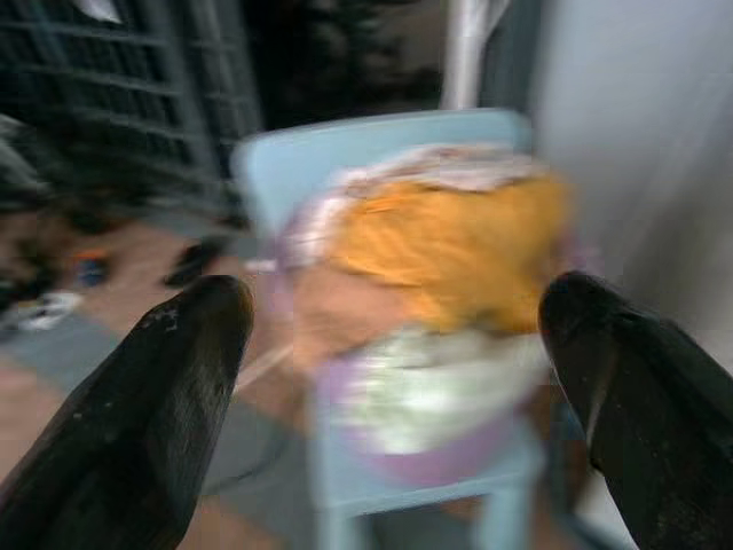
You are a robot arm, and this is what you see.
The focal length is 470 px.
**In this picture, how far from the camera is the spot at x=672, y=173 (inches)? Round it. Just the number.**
34

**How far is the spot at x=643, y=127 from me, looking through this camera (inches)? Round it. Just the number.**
34

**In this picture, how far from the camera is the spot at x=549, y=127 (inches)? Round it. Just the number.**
36

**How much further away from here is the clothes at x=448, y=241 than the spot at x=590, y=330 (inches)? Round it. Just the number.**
12

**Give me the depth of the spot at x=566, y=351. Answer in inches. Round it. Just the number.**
4

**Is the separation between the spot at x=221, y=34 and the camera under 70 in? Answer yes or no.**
yes

